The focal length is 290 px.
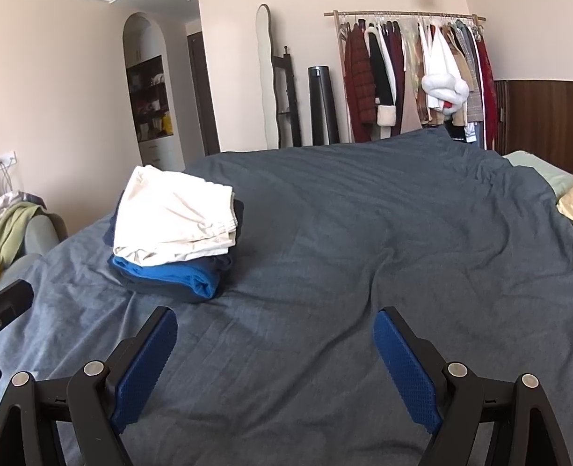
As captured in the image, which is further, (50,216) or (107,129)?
(107,129)

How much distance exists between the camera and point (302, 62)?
5.737 ft

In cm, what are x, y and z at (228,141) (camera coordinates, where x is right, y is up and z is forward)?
(-46.3, 72.9, 218.3)

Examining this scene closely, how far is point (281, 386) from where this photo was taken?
0.297 m

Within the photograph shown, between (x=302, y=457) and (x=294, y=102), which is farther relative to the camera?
(x=294, y=102)

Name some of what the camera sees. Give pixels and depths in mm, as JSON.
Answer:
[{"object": "bed cover", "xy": [365, 241], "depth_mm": 583}]

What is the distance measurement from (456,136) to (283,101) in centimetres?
118.7

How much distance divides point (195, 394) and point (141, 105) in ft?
13.877

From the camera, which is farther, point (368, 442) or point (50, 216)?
point (50, 216)

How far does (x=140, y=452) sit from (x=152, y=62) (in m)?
4.113

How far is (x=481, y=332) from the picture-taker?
12.32 inches

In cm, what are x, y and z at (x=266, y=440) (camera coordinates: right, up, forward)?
(-1.8, -20.5, 23.2)

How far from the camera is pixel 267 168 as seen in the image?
1.257m

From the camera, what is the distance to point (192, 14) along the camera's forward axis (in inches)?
107.42

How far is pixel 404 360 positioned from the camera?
8.3 centimetres

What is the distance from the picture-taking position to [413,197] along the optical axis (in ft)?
2.516

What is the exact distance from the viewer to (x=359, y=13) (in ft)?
4.519

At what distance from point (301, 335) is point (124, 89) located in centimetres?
286.7
